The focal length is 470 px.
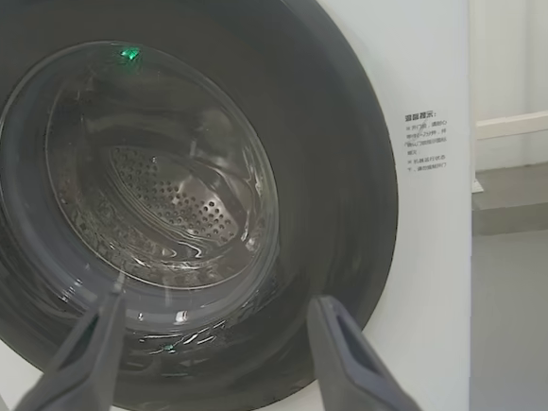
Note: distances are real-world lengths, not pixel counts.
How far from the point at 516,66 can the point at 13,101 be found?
124.0cm

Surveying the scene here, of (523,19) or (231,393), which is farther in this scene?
(523,19)

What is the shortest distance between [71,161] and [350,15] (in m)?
0.296

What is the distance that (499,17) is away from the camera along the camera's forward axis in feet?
4.196

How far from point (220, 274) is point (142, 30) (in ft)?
0.806

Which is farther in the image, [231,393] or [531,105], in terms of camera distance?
[531,105]

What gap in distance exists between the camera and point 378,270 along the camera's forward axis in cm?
38.6

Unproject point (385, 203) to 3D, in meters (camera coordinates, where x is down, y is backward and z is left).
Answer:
(0.000, -0.366, -0.080)

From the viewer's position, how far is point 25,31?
14.82 inches

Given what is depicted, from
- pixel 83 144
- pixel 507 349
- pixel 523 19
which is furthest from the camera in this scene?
pixel 523 19

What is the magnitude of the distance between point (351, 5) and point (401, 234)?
182mm

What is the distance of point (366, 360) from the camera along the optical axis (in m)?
0.087

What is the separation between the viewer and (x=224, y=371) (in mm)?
461

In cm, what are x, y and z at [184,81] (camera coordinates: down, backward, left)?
(-10.5, -40.7, 7.7)

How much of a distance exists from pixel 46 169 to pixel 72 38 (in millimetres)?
156

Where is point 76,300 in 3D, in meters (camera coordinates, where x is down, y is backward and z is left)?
(0.107, -0.499, 0.226)

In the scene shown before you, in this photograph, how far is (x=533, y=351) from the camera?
0.816m

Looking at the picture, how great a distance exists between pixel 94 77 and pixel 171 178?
115 millimetres

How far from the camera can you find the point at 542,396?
0.717 m

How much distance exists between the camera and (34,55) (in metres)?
0.391

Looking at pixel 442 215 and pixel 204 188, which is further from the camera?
pixel 204 188

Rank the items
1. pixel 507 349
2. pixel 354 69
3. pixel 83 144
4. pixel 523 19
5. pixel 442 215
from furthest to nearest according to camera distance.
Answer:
1. pixel 523 19
2. pixel 507 349
3. pixel 83 144
4. pixel 442 215
5. pixel 354 69

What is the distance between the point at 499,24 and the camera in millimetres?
1284
